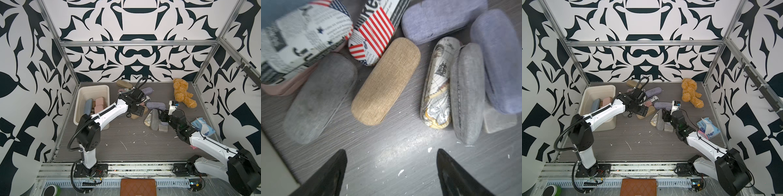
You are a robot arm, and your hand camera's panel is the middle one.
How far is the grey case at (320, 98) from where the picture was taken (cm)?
16.2 cm.
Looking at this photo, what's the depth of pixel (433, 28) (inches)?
7.1 in.
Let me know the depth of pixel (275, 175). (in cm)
19.7 cm.
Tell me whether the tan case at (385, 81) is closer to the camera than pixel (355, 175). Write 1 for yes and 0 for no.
1
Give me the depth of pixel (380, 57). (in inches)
7.4 in.
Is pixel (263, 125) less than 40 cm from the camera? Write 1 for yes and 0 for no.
1
